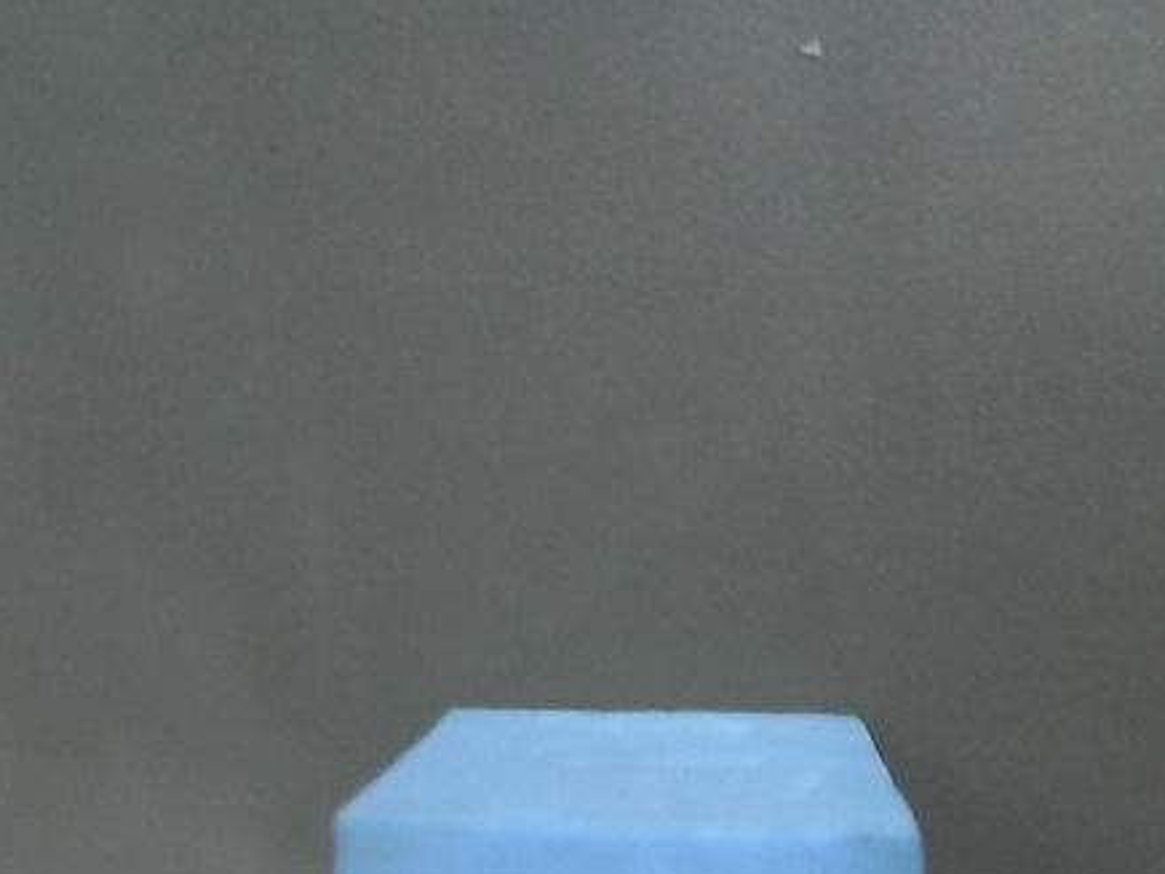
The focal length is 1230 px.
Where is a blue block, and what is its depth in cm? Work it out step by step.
Position in the image: (546, 864)
Opposite edges: (338, 864), (920, 864)
Span in the image = 920 - 338 = 582 px
True span ≈ 6.1 cm
Distance = focal length × true span / span in the image = 1230 × 6.1 / 582 = 12.9 cm
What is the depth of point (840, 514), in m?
0.19
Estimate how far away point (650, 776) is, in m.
0.15
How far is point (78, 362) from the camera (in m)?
0.20
